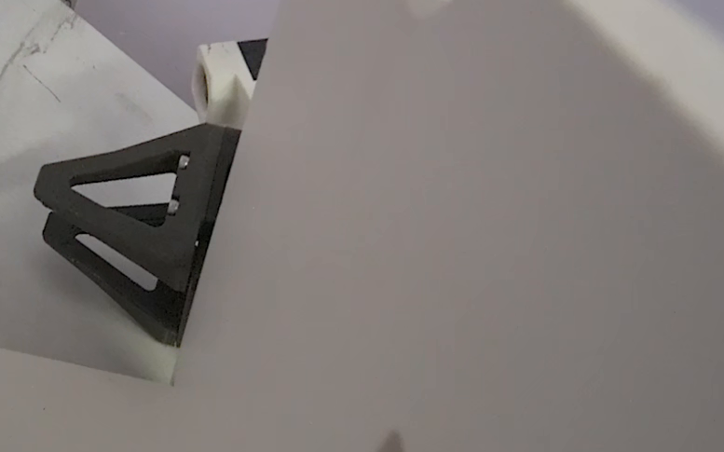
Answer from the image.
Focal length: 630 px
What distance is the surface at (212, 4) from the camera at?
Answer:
51.3 cm
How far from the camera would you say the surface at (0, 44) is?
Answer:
37.6 cm
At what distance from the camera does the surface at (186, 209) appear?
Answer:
24.4 cm
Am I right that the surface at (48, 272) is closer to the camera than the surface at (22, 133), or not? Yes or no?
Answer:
yes
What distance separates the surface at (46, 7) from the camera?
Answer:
44.4 cm
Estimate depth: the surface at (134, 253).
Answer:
23.6 cm
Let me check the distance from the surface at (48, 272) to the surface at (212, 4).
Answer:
30.6 cm
